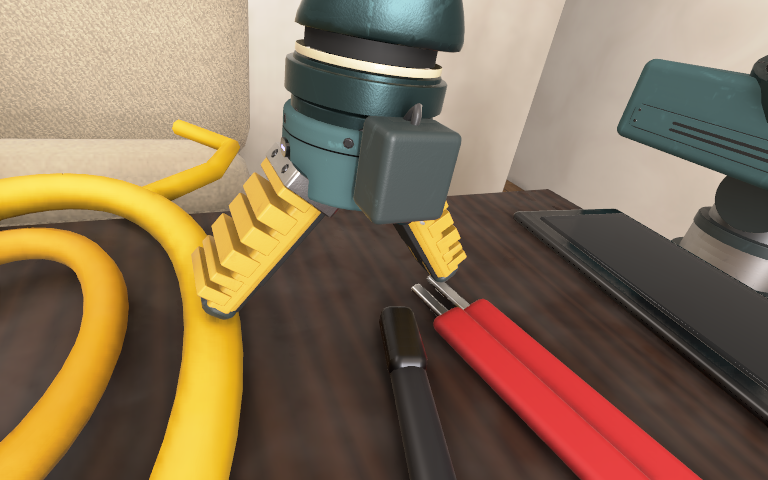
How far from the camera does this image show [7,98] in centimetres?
85.4

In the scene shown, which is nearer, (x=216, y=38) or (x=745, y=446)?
(x=745, y=446)

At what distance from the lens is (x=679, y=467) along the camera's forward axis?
0.172 m

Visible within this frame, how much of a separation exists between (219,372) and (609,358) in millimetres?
220

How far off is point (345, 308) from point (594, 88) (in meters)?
2.453

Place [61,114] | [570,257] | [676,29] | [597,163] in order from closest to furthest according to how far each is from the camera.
[570,257], [61,114], [676,29], [597,163]

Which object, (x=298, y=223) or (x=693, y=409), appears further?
(x=693, y=409)

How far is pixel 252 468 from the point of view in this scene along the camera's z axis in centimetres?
15.7

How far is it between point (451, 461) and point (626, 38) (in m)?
2.482

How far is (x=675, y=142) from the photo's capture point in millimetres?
488

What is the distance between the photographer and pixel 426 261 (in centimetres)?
23.3

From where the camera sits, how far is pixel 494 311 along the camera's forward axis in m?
0.244

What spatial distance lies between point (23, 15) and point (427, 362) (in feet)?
3.540

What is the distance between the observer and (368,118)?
14.5cm

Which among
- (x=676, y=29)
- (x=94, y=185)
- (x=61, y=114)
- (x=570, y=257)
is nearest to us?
(x=94, y=185)

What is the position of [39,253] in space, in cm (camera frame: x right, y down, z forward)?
(-18.8, 0.7, 21.9)

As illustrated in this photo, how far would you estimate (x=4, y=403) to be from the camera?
164mm

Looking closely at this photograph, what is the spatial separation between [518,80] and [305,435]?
1.846 m

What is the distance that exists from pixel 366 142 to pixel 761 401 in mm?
255

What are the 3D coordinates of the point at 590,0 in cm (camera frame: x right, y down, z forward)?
(111.9, -129.8, 217.7)

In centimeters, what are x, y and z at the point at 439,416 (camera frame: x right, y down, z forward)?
(2.6, 8.4, 19.0)

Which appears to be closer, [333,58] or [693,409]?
[333,58]

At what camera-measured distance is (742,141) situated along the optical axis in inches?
16.93
